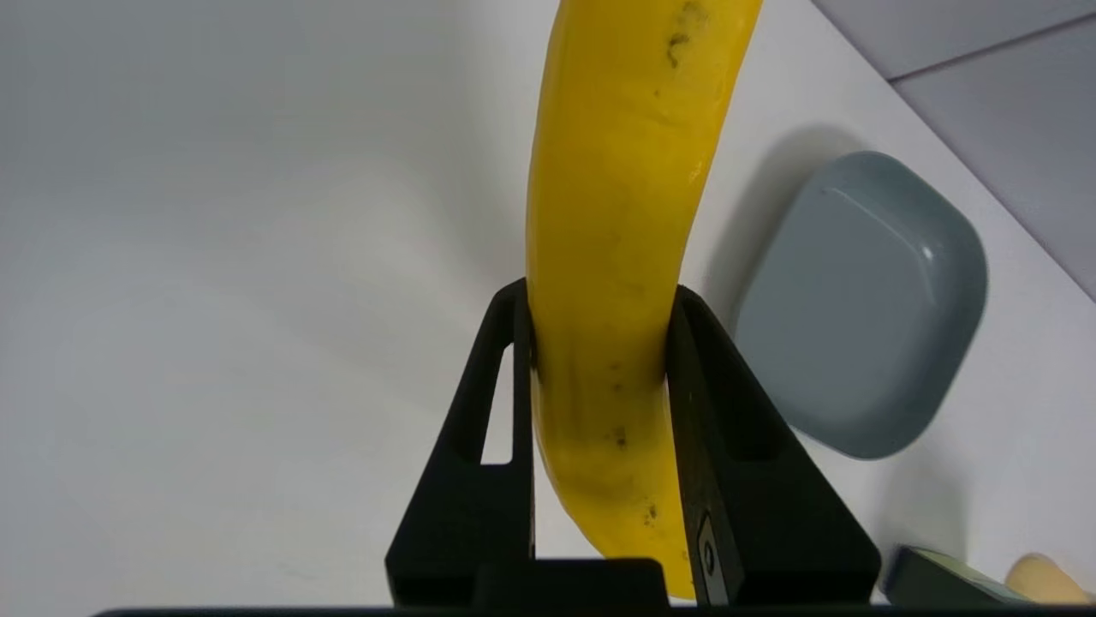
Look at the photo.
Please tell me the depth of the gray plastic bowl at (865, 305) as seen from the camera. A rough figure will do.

29 centimetres or so.

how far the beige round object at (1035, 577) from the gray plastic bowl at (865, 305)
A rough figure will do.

roughly 23 centimetres

